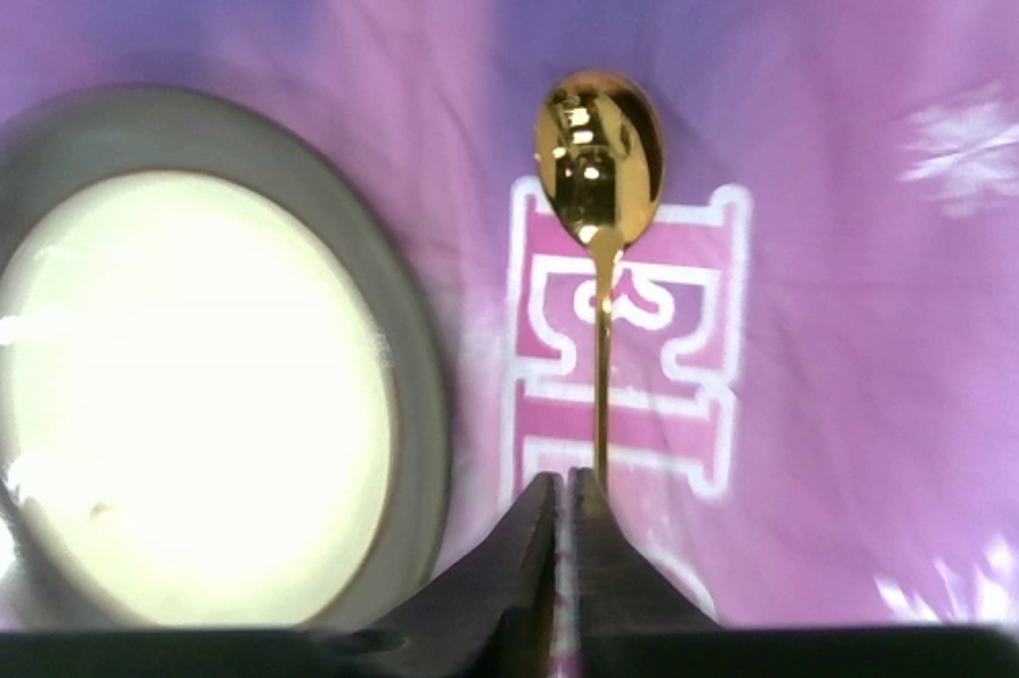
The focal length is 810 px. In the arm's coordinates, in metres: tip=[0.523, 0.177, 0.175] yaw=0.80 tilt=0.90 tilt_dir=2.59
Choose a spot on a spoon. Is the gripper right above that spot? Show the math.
Spoon: pixel (597, 150)
Where the gripper would land: (679, 436)
Gap right in the picture ≈ -0.021 m
Gap up in the picture ≈ 0.092 m
Picture right, in the arm's axes = (cos(yaw), sin(yaw)) = (cos(0.80), sin(0.80)) = (0.697, 0.717)
Picture up, in the arm's axes = (-sin(yaw), cos(yaw)) = (-0.717, 0.697)
Move = gap right × picture right + gap up × picture up = -0.021 × (0.697, 0.717) + 0.092 × (-0.717, 0.697) = (-0.081, 0.049) m
Target = tip + move = (0.523, 0.177) + (-0.081, 0.049) = (0.442, 0.226) m
Length of the move = √((-0.081)² + 0.049²) = 0.095 m
Lined up (within 0.02 m)? 0.095 ≥ 0.02, so no
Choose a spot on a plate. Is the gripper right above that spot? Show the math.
Plate: pixel (181, 396)
Where the gripper would land: (679, 436)
Gap right in the picture ≈ -0.192 m
Gap up in the picture ≈ 0.014 m
Picture right, in the arm's axes = (cos(yaw), sin(yaw)) = (cos(0.80), sin(0.80)) = (0.697, 0.717)
Picture up, in the arm's axes = (-sin(yaw), cos(yaw)) = (-0.717, 0.697)
Move = gap right × picture right + gap up × picture up = -0.192 × (0.697, 0.717) + 0.014 × (-0.717, 0.697) = (-0.144, -0.128) m
Target = tip + move = (0.523, 0.177) + (-0.144, -0.128) = (0.379, 0.049) m
Length of the move = √((-0.144)² + (-0.128)²) = 0.193 m
Lined up (within 0.02 m)? 0.193 ≥ 0.02, so no
